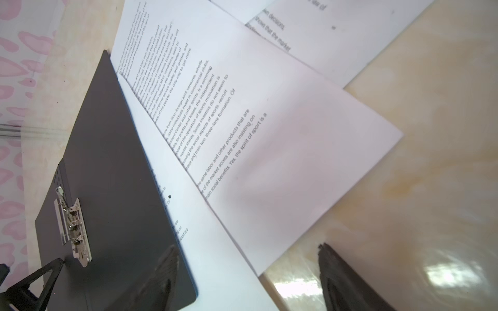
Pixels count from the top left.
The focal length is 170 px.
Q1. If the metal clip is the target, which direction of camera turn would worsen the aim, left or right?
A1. right

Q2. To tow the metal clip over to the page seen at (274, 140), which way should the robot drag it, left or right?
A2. right

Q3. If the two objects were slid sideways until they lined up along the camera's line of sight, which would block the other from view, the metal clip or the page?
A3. the page

